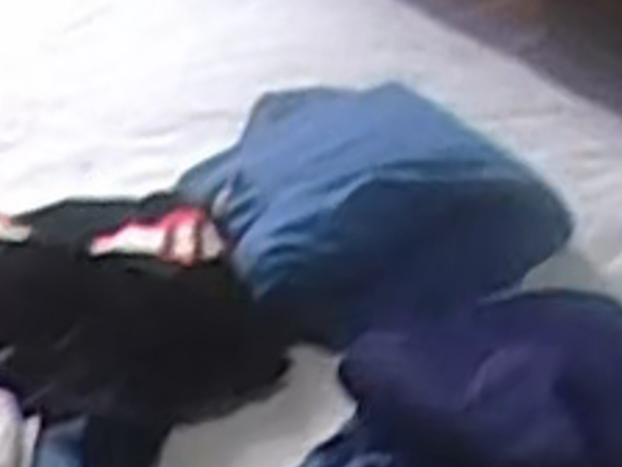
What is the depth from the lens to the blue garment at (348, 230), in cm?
106.9
